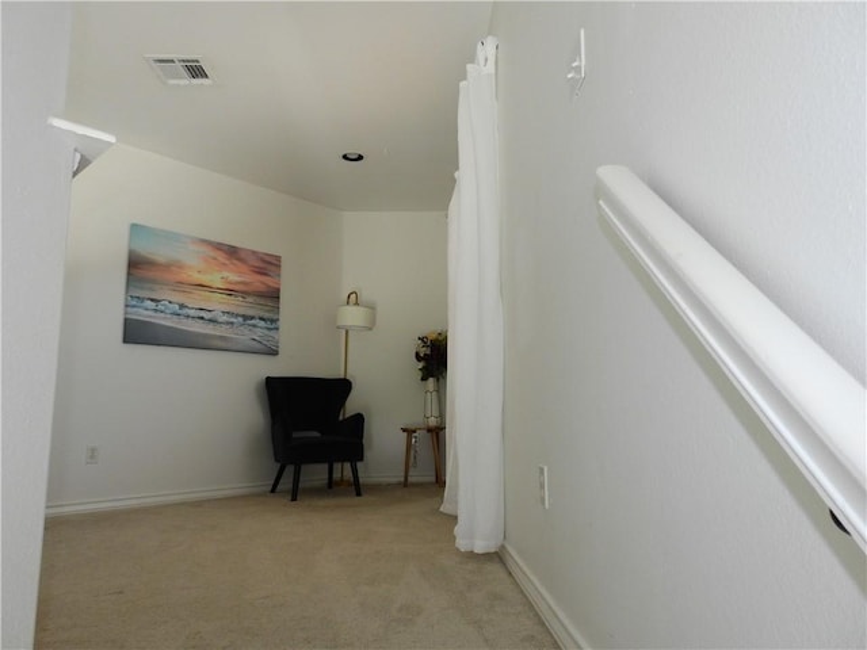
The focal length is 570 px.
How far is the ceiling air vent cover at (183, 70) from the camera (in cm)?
299.5
